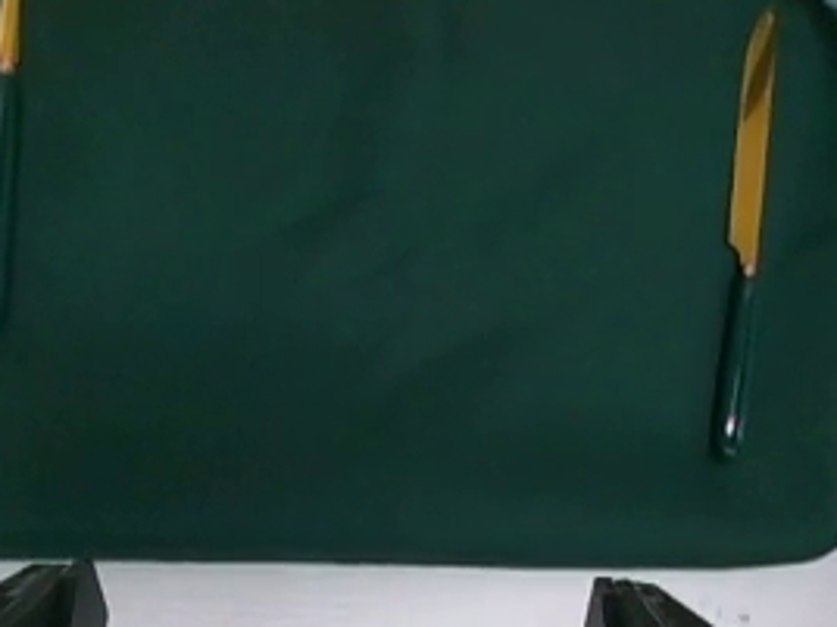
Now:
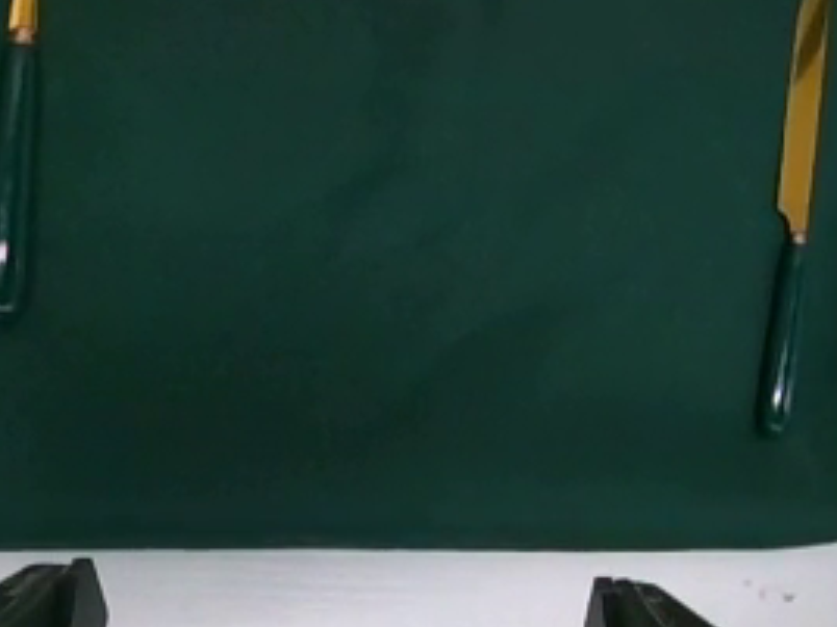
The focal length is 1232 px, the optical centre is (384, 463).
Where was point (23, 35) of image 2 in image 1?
[5, 66]
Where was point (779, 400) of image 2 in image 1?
[732, 426]
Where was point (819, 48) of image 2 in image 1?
[766, 88]
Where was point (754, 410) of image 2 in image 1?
[709, 434]
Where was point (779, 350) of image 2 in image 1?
[731, 378]
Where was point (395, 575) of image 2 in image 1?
[361, 591]
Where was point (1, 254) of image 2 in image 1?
out of view
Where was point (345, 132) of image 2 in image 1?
[313, 162]
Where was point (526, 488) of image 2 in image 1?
[488, 507]
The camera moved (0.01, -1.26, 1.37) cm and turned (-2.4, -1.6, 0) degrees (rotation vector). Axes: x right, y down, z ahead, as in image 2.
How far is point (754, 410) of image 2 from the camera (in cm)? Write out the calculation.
Match in image 1: (709, 434)
Lens distortion: small
Without the rotation = (709, 434) rotated by (2.4, 1.6, 0) degrees = (747, 382)
Disparity in y = 382 − 410 = -28 px
Pixels from centre = 382 − 463 = -81 px
Depth = (focal length × move down − pixels from centre × move ahead) / disparity = (1232 × (-1.26) − (-81) × 1.37) / (-28) = (-1552.32 − (-110.97)) / (-28) = -1441.35 / (-28) = 51.5 cm
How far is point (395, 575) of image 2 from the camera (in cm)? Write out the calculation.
Match in image 1: (361, 591)
Lens distortion: small
Without the rotation = (361, 591) rotated by (2.4, 1.6, 0) degrees = (395, 539)
Disparity in y = 539 − 575 = -36 px
Pixels from centre = 539 − 463 = 76 px
Depth = (focal length × move down − pixels from centre × move ahead) / disparity = (1232 × (-1.26) − 76 × 1.37) / (-36) = (-1552.32 − 104.12) / (-36) = -1656.44 / (-36) = 46.0 cm
